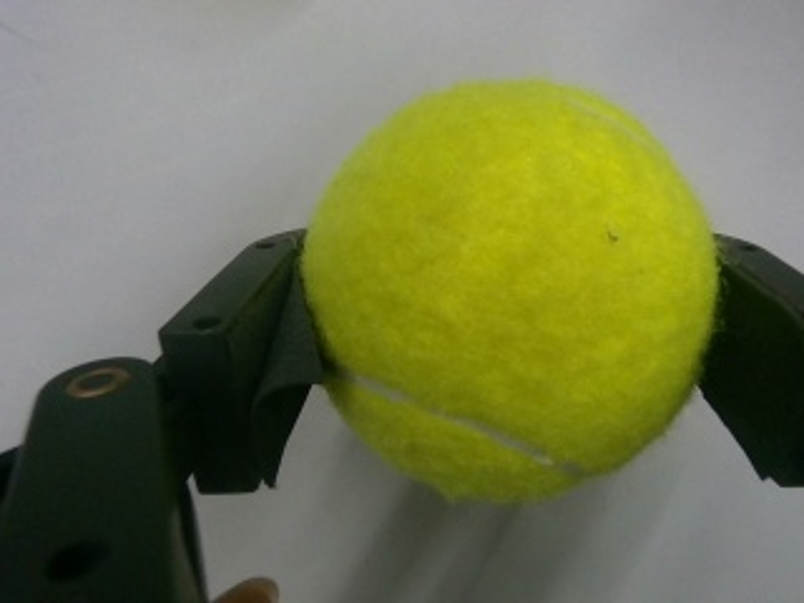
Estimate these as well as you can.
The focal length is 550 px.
breadth of the tennis ball:
6.0 cm.
lens-to-tennis ball distance:
6.9 cm.
